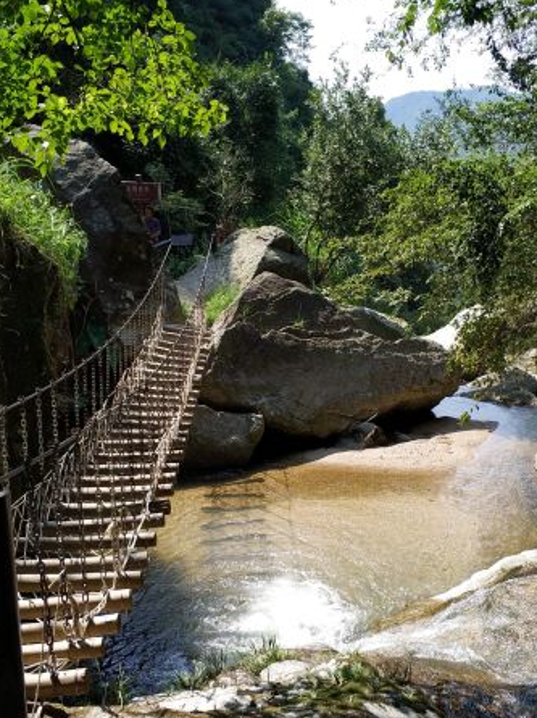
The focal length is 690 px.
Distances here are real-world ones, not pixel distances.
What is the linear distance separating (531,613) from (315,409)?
5.85m

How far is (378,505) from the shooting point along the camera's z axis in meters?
7.11

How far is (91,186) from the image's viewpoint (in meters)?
9.31

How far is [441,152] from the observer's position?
6412 millimetres

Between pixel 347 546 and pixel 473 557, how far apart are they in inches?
43.8

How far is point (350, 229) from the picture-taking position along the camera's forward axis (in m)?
14.4

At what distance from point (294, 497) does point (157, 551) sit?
5.81 ft

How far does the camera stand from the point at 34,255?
5.28 meters

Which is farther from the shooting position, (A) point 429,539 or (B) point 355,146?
(B) point 355,146

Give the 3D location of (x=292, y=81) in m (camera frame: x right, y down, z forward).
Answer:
(0.97, -10.51, 27.03)

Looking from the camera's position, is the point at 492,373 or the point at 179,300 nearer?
the point at 492,373

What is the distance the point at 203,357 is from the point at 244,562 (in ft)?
9.40

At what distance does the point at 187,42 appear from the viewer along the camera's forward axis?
138 inches

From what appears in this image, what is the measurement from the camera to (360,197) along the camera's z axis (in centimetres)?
1449

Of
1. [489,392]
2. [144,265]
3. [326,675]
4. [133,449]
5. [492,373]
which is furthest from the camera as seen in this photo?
[489,392]

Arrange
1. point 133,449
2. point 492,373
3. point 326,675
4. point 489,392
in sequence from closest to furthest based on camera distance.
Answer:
point 326,675 → point 133,449 → point 492,373 → point 489,392

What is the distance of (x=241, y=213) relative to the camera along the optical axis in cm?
1707

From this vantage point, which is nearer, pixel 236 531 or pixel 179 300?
pixel 236 531

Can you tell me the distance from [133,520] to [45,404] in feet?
8.96

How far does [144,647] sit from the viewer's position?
481cm

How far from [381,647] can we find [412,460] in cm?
497

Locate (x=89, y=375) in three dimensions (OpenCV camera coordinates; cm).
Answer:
(-202, 19, 800)

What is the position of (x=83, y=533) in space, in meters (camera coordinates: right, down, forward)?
(-0.88, 0.83, 3.30)
